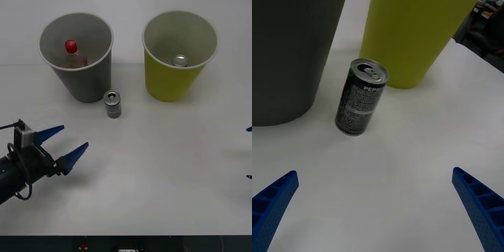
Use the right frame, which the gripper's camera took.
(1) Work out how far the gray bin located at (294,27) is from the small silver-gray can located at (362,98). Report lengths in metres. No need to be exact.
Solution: 0.11 meters.
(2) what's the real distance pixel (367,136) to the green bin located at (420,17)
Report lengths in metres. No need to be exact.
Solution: 0.21 meters.
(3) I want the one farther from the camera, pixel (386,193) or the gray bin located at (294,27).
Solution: Pixel (386,193).
